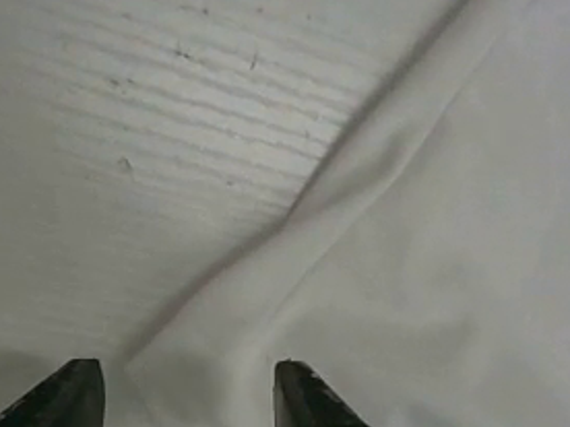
Question: How far into the scene is the point at (17, 106), counting from the camera, in millimetres?
Answer: About 157 mm

Question: Between the point at (91, 15) and the point at (385, 58), what's the distance, in millimetres?
Answer: About 68 mm

Question: Length of the straight line joining the point at (447, 310) and the point at (141, 366), in millimetres?
Answer: About 78 mm

Question: I want to know how far the point at (91, 15) is from the camera. (in millimetres)
Answer: About 163 mm

Question: Does the point at (447, 310) sit beyond the 500 mm mark from the camera?
Answer: No

